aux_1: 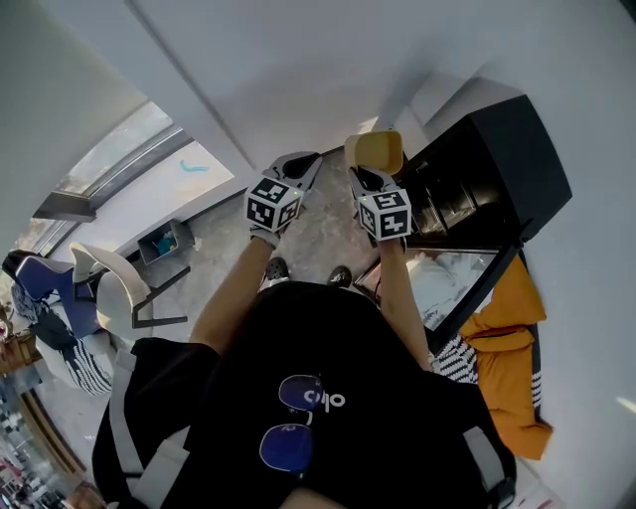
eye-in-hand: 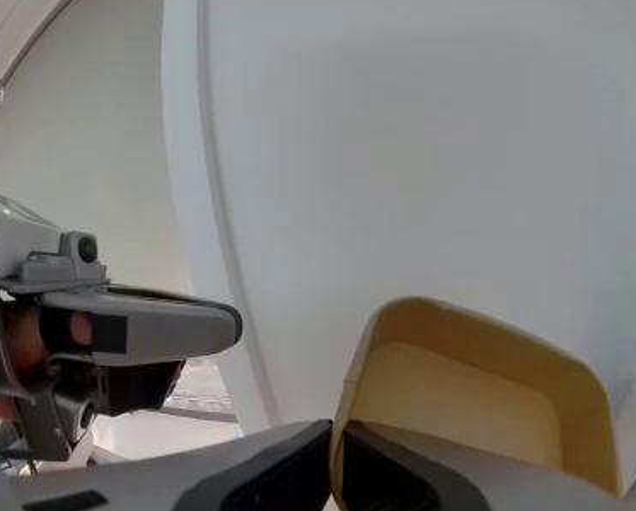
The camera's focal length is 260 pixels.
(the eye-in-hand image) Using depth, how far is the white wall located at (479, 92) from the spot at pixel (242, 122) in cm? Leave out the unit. 41.0
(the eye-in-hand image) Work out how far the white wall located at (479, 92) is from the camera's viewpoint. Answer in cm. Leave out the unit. 35.7
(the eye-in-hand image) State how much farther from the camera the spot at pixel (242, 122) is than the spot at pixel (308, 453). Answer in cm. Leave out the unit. 38.3
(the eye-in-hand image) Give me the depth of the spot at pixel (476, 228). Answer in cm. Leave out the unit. 38.4
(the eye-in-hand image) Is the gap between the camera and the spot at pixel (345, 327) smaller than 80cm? Yes.
